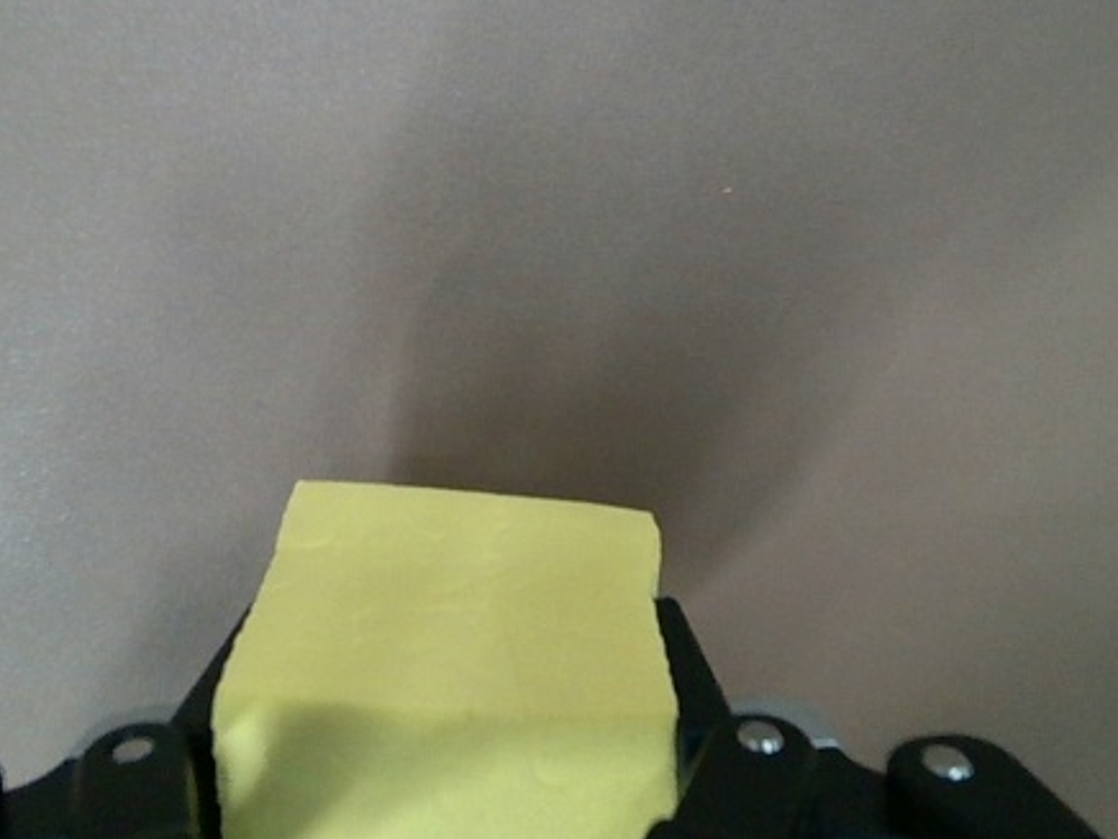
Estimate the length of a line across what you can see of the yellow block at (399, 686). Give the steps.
Actual size ≈ 5.3 cm
Endpoints: (221, 686), (670, 686)
Apparent size = 670 − 221 = 449 px
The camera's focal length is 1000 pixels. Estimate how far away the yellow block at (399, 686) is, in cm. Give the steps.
Depth = focal length × actual size / apparent size = 1000 × 5.3 / 449 = 11.8 cm
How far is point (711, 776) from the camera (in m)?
0.106
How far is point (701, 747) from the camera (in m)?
0.116
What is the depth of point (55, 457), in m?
0.195
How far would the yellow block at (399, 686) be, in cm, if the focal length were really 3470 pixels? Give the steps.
Depth = focal length × actual size / apparent size = 3470 × 5.3 / 449 = 41.0 cm
